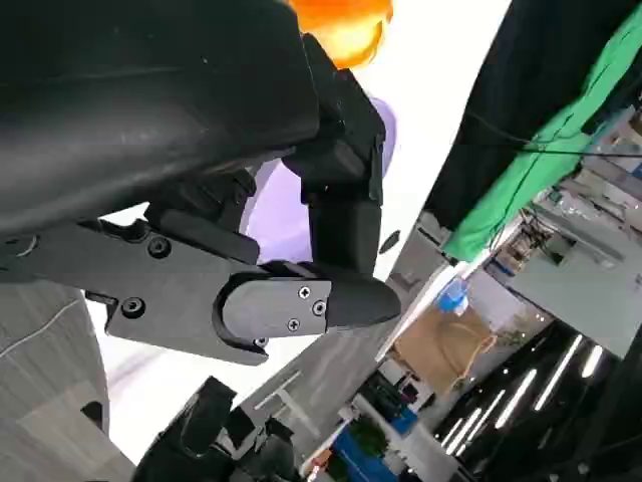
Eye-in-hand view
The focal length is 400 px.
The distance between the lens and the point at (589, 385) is 3.93 m.
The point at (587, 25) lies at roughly 0.59 m from the camera.
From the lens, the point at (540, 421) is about 4.31 m away.
